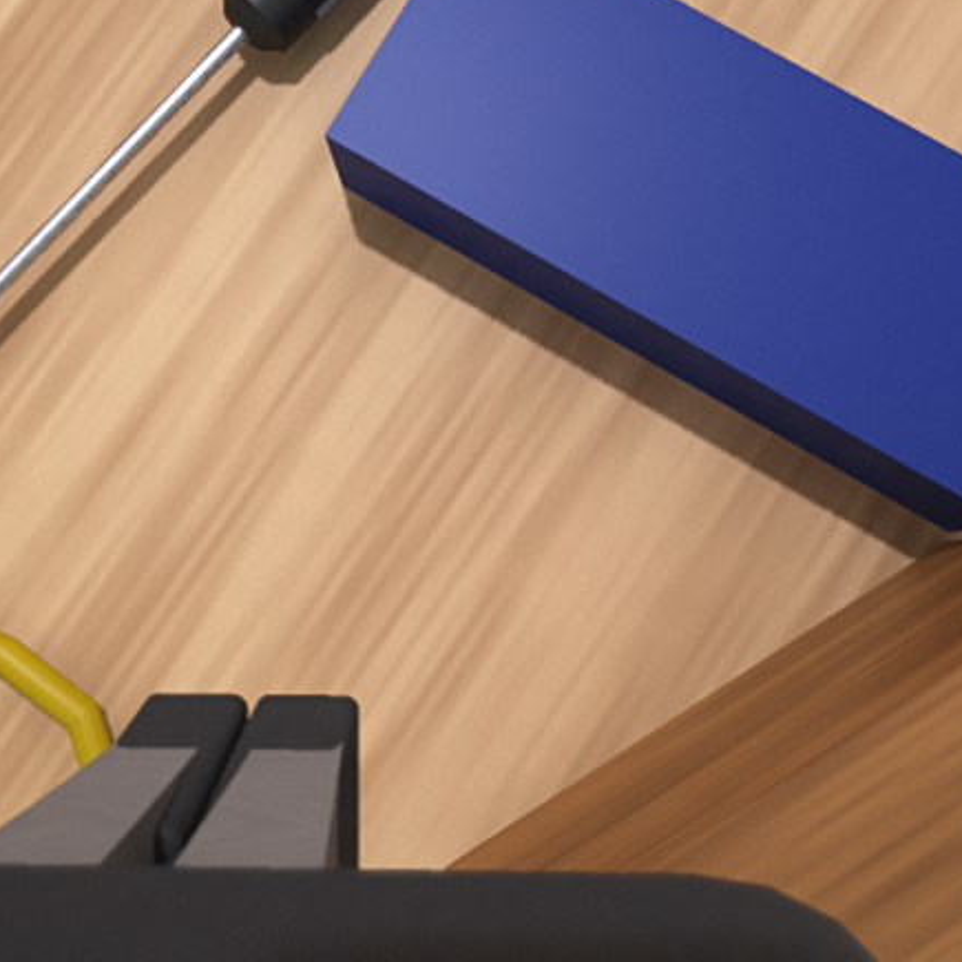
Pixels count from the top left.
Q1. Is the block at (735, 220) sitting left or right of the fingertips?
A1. Right.

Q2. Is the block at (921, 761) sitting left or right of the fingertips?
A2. Right.

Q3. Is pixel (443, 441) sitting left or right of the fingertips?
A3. Right.

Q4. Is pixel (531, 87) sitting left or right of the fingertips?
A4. Right.

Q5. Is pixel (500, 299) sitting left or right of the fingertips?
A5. Right.

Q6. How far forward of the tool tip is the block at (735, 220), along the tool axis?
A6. 0.068 meters.

